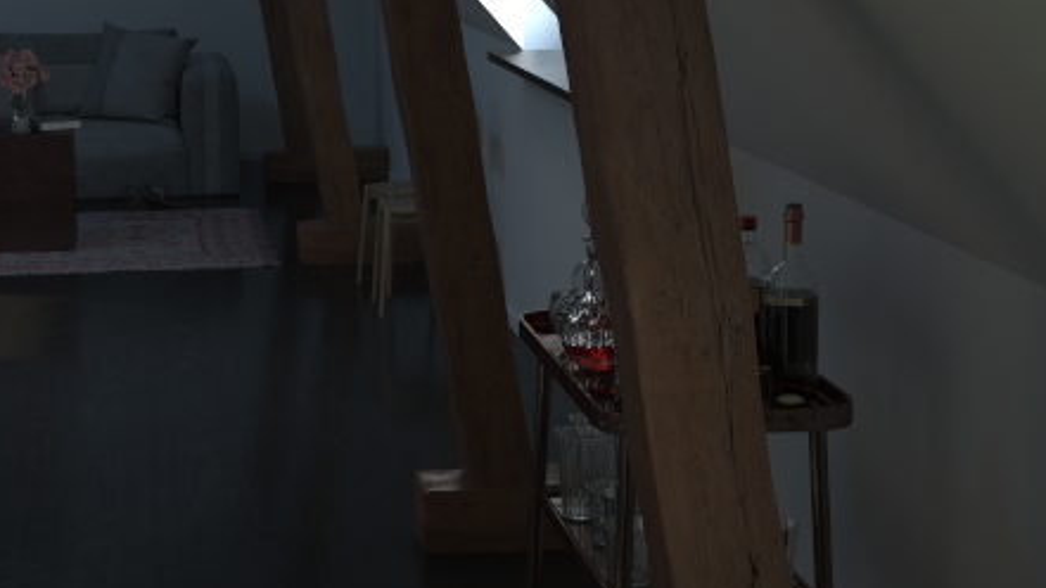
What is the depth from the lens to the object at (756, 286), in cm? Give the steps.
Edge pixels: (748, 213), (766, 364)
Actual span parallel to the image plane: about 24.9 cm
Span in the image = sqrt((766 - 748)^2 + (364 - 213)^2) = 152 px
Focal length: about 2100 px
Distance from the camera = focal length * actual span / span in the image = 2100 * 24.9 / 152 = 344.0 cm
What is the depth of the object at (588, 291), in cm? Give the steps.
Edge pixels: (585, 208), (613, 370)
Actual span parallel to the image plane: about 27.2 cm
Span in the image = sqrt((613 - 585)^2 + (370 - 208)^2) = 164 px
Distance from the camera = focal length * actual span / span in the image = 2100 * 27.2 / 164 = 348.3 cm
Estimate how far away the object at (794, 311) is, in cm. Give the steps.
Edge pixels: (791, 203), (790, 392)
Actual span parallel to the image plane: about 29.3 cm
Span in the image = sqrt((791 - 790)^2 + (392 - 203)^2) = 189 px
Distance from the camera = focal length * actual span / span in the image = 2100 * 29.3 / 189 = 325.6 cm
